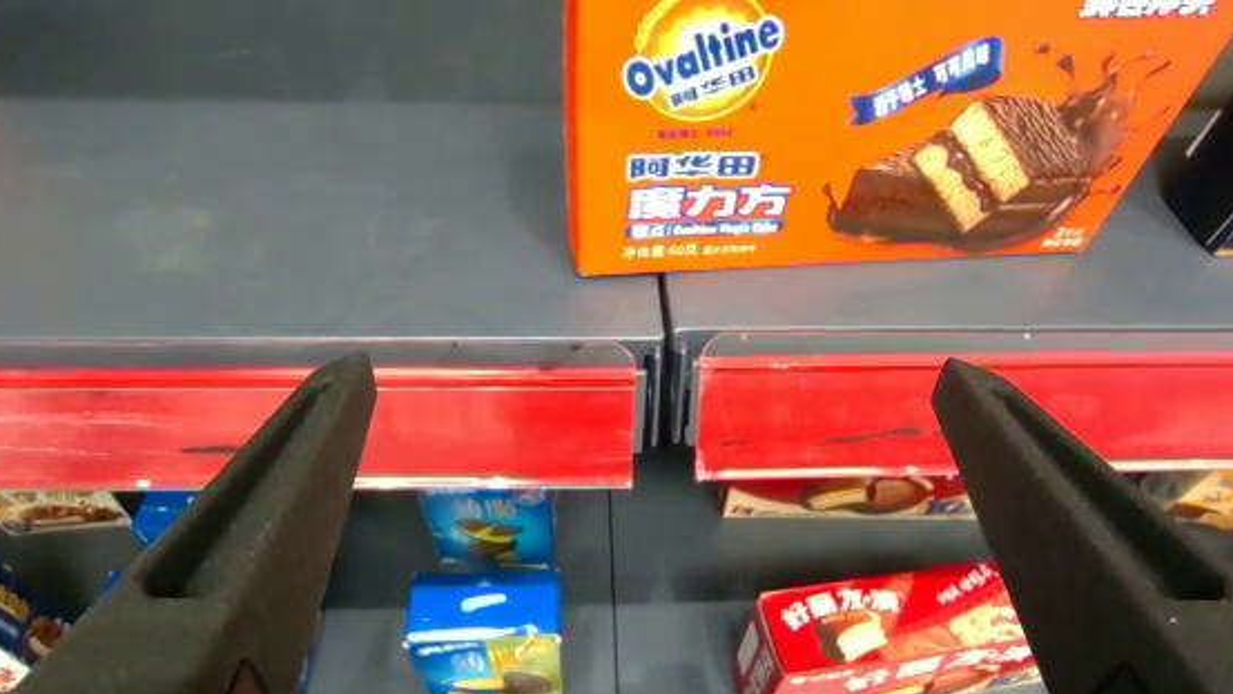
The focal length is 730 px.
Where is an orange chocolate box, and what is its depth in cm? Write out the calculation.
Pixel: (904, 135)
Edge pixels: (567, 138), (1158, 138)
Span in the image = 1158 − 567 = 591 px
Actual span ≈ 17.5 cm
Distance = focal length × actual span / span in the image = 730 × 17.5 / 591 = 21.6 cm
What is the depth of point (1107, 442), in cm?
23.2
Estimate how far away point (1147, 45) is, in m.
0.191
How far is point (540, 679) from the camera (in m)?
0.505
